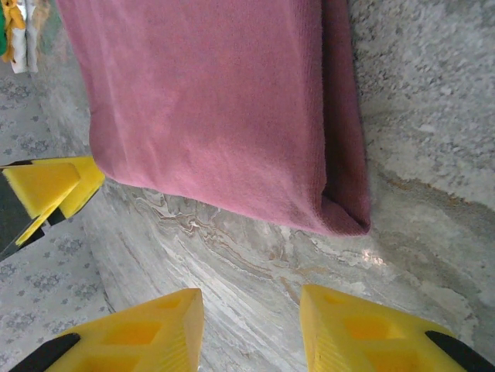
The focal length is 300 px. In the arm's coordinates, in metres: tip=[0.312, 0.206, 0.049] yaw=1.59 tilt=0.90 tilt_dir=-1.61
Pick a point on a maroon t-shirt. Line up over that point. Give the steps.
Maroon t-shirt: pixel (216, 116)
Where the gripper would land: (323, 257)
Gap right in the picture ≈ -0.042 m
Gap up in the picture ≈ 0.049 m
Picture right, in the arm's axes = (cos(yaw), sin(yaw)) = (cos(1.59), sin(1.59)) = (-0.019, 1.000)
Picture up, in the arm's axes = (-sin(yaw), cos(yaw)) = (-1.000, -0.019)
Move = gap right · picture right + gap up · picture up = -0.042 · (-0.019, 1.000) + 0.049 · (-1.000, -0.019) = (-0.048, -0.043) m
Goal = tip + move = (0.312, 0.206) + (-0.048, -0.043) = (0.264, 0.163) m
Length of the move = √((-0.048)² + (-0.043)²) = 0.064 m
Lined up already (within 0.02 m)? 0.064 ≥ 0.02, so no
